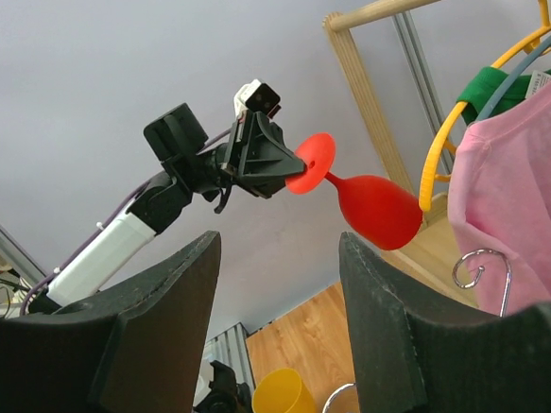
1. For alignment with the pink garment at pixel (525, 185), is a rightward move of the end effector required?
(1) Yes
(2) No
1
2. The gripper needs to line up with the disc at pixel (318, 151); what side-to-side move does that take?
(1) 3.2 centimeters to the left
(2) 3.2 centimeters to the right
2
3. Report the distance the pink garment lies ahead of the fingertips along the gripper's heading.
(1) 15.2 centimeters
(2) 6.7 centimeters
(3) 10.1 centimeters
1
4. In the direction the fingers point, how far is the disc at pixel (318, 151) ahead of the jaws?
(1) 30.7 centimeters
(2) 21.7 centimeters
2
